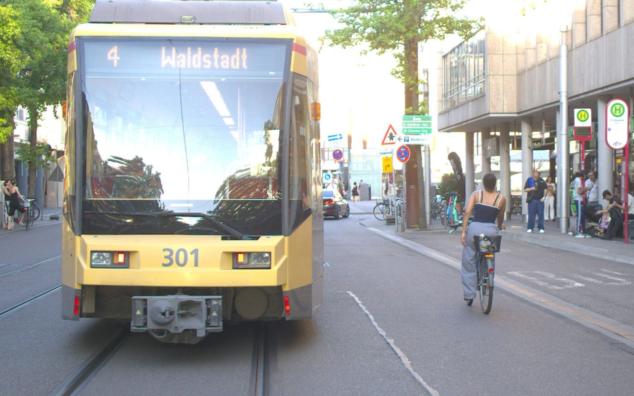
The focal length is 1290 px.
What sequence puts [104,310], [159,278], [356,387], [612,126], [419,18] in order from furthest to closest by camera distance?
[419,18] > [612,126] > [104,310] > [159,278] > [356,387]

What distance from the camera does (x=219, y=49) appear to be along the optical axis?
11423 mm

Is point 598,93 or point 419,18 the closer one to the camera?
point 598,93

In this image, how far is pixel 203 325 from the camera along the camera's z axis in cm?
1048

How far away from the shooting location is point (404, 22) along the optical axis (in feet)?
133

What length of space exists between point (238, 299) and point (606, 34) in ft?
84.7

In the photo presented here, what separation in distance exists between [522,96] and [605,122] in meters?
9.76

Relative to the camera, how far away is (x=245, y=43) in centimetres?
1129

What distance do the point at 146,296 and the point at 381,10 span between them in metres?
33.3

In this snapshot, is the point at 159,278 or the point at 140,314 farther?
the point at 140,314

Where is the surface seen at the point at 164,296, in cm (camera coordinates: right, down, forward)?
(-134, 86, 1132)

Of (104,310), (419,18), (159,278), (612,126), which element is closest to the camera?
(159,278)

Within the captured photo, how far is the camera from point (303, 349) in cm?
1116

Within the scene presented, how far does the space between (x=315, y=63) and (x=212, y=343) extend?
9.18ft

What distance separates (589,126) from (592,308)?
19229mm

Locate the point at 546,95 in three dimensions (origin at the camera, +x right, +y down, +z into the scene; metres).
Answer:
(7.59, -3.37, 42.63)

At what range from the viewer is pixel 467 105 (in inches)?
2123

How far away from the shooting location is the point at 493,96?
1865 inches

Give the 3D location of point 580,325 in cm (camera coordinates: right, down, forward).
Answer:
(306, 148, 1499)

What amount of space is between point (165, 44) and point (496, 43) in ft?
117

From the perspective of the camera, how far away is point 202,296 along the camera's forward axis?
11.3 meters

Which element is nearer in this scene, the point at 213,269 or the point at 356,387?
the point at 356,387

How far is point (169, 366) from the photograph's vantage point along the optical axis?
10.9 metres
